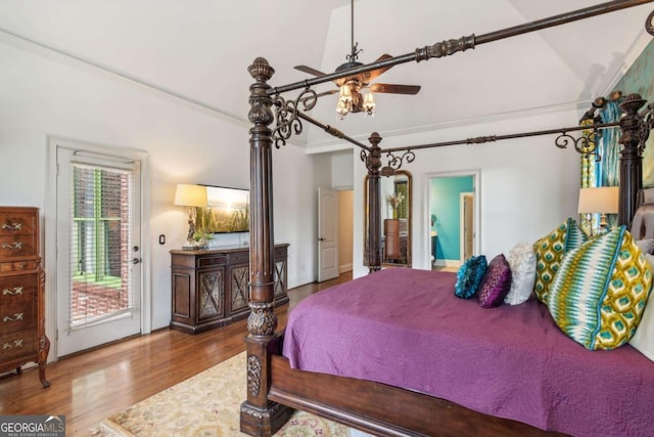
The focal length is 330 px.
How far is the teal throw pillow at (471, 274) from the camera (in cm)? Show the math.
Edge pixels: (479, 255), (460, 298)
Actual span ≈ 30.6 cm
Apparent span = sqrt((479 - 460)^2 + (298 - 255)^2) = 47 px
Depth = focal length * actual span / apparent span = 330 * 30.6 / 47 = 214.9 cm
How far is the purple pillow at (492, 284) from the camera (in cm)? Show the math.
Edge pixels: (505, 256), (484, 307)
Actual span ≈ 31.7 cm
Apparent span = sqrt((505 - 484)^2 + (307 - 256)^2) = 55 px
Depth = focal length * actual span / apparent span = 330 * 31.7 / 55 = 190.2 cm
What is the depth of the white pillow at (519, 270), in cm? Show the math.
Edge pixels: (521, 243), (520, 304)
Actual span ≈ 35.4 cm
Apparent span = sqrt((521 - 520)^2 + (304 - 243)^2) = 61 px
Depth = focal length * actual span / apparent span = 330 * 35.4 / 61 = 191.5 cm
